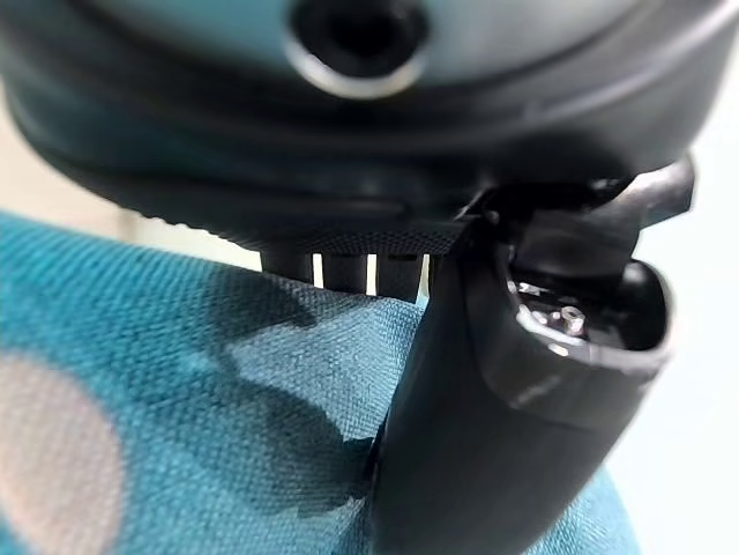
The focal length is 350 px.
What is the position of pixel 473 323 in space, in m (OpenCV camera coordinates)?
(0.017, 0.006, 0.068)

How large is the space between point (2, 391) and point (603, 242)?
0.392 feet

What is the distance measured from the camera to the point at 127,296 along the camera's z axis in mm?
84

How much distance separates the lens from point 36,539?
64 mm

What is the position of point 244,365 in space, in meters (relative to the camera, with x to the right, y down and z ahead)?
(-0.037, 0.020, 0.092)

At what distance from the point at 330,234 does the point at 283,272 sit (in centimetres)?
3.3

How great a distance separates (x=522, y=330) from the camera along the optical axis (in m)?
0.06

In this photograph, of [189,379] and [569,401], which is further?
[189,379]

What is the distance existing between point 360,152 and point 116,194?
0.05 meters

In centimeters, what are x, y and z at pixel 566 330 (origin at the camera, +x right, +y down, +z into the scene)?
(3.4, 0.7, 6.7)

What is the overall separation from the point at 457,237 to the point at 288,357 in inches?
2.23

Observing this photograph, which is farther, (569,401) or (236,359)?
(236,359)

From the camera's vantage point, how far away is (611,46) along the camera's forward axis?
4.5cm

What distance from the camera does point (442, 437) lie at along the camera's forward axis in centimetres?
7.7

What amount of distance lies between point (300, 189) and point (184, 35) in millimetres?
25

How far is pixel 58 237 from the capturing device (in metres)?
0.08

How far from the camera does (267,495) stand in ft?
0.28

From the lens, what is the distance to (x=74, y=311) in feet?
0.25

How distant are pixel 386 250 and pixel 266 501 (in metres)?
0.07

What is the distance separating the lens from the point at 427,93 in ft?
0.16
